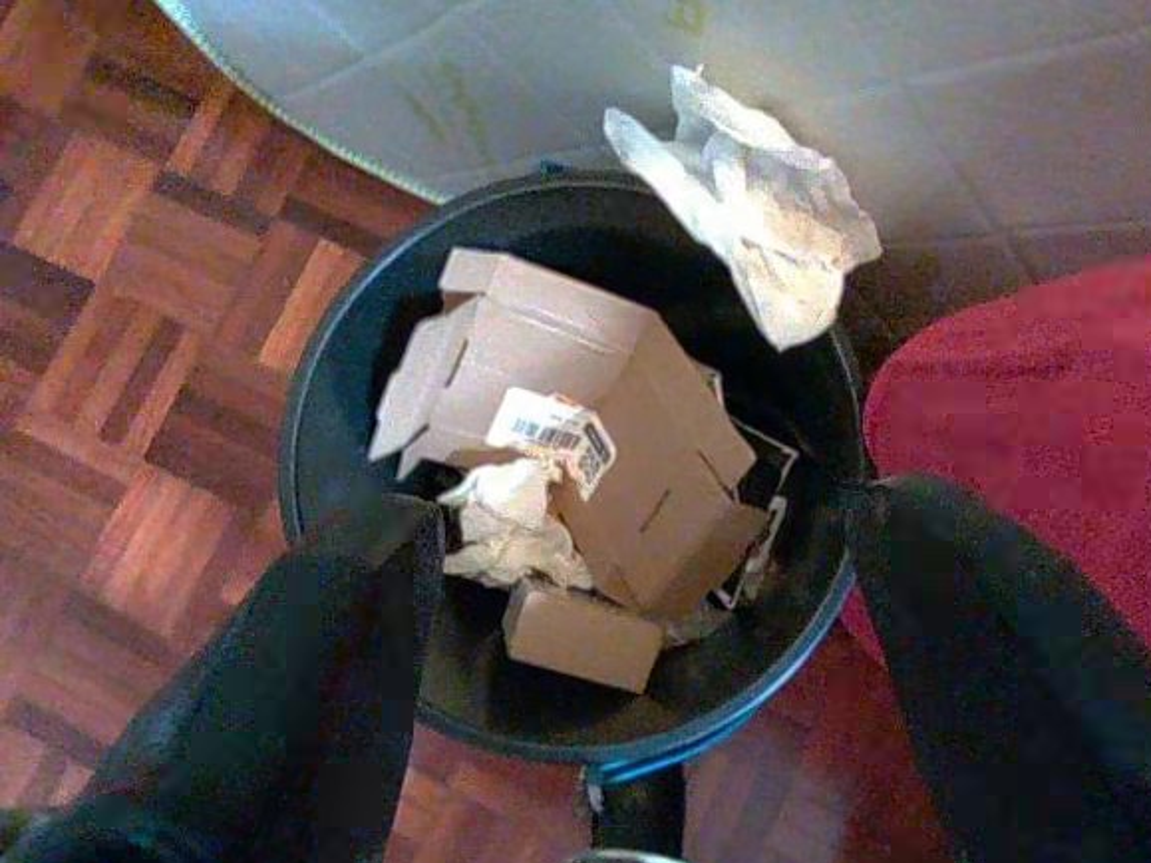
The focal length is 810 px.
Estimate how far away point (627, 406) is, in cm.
52.2
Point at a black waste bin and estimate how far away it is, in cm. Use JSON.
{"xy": [321, 388], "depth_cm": 42.0}
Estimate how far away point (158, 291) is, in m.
0.75
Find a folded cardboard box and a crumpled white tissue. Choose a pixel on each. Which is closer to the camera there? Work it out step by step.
Folded cardboard box: pixel (595, 430), depth ≈ 54.6 cm
Crumpled white tissue: pixel (752, 187), depth ≈ 39.6 cm
Compare the depths: 39.6 < 54.6
Closer to the camera: crumpled white tissue
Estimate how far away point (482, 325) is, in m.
0.48
